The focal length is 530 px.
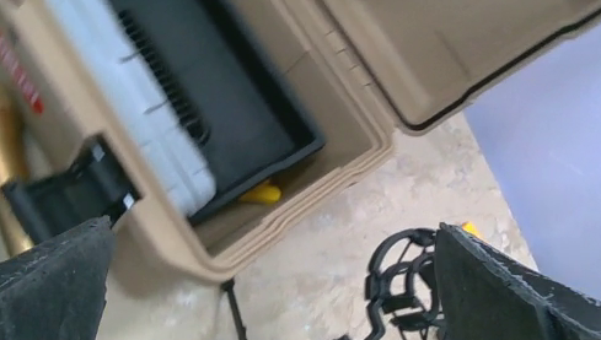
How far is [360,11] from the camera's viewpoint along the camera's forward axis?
1.615 feet

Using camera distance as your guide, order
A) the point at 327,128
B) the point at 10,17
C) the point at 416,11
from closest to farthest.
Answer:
the point at 10,17 → the point at 416,11 → the point at 327,128

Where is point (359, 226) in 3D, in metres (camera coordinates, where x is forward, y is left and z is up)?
(0.647, -0.072, -0.068)

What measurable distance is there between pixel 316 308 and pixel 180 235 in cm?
27.8

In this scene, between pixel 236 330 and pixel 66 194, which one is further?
pixel 236 330

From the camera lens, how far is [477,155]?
84.8 cm

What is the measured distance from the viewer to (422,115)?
47.2 centimetres

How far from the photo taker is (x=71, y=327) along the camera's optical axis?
0.392 ft

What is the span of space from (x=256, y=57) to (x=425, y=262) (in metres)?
0.248

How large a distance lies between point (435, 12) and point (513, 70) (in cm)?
8.9

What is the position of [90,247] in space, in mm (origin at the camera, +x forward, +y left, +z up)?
(130, 51, -19)

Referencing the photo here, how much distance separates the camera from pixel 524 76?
0.823 metres

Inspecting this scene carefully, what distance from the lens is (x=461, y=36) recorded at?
1.470ft

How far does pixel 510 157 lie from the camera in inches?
33.87

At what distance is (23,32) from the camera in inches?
12.68

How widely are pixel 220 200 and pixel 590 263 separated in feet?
2.022

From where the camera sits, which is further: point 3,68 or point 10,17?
point 3,68

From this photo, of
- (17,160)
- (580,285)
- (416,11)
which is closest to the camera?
(17,160)

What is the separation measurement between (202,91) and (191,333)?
0.749ft

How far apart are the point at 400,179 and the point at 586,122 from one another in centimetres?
30.1

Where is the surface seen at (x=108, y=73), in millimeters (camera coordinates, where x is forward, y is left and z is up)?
(368, 135, 68)

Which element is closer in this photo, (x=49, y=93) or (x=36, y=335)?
(x=36, y=335)

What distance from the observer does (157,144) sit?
374mm
